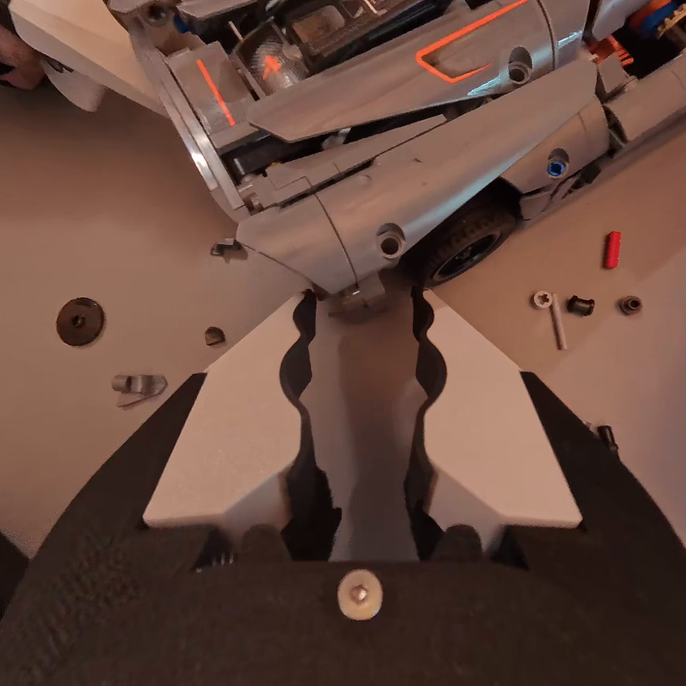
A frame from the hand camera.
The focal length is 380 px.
The actual distance between the surface at (x=111, y=509) and the surface at (x=575, y=524) is close to 0.075 metres.
Checking the surface at (x=159, y=216) against the surface at (x=111, y=509), the farther from the camera turns out to be the surface at (x=159, y=216).
The segment joining the surface at (x=543, y=134) and the surface at (x=229, y=636) has a length of 0.125 metres.
Comparing how far the surface at (x=575, y=524) and the surface at (x=487, y=215) are from the camera, the nearer is the surface at (x=575, y=524).
The segment joining the surface at (x=487, y=215) and the surface at (x=159, y=216) has a length of 0.159 metres.
